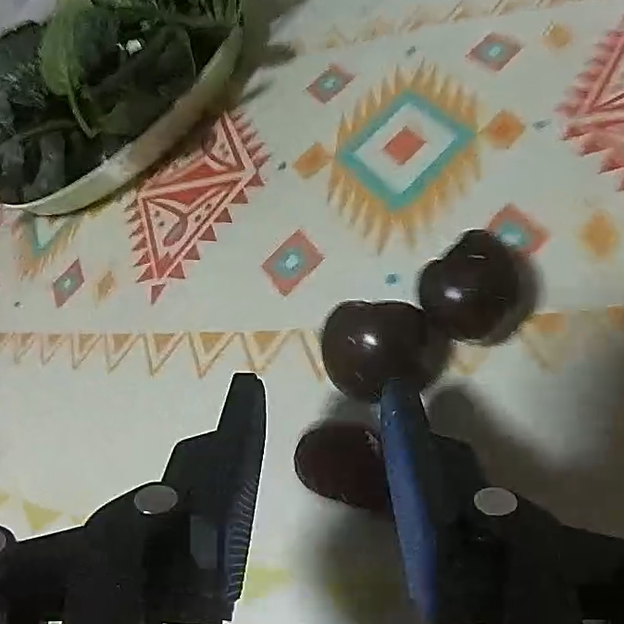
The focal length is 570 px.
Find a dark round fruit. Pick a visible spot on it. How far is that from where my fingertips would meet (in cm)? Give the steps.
Where the fingertips would meet: at (322, 401), depth ≈ 12.9 cm
Dark round fruit: at (472, 289), depth ≈ 13.2 cm
Ahead = object depth − fingertip depth = 13.2 − 12.9 = 0.3 cm
Right of the fingertips ≈ 3.6 cm
Down from the fingertips ≈ -2.6 cm
Distance = √(ahead² + right² + down²) = √(0.3² + 3.6² + (-2.6)²) = 4.5 cm
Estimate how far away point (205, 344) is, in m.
0.185
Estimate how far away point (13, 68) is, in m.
0.248
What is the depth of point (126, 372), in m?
0.193
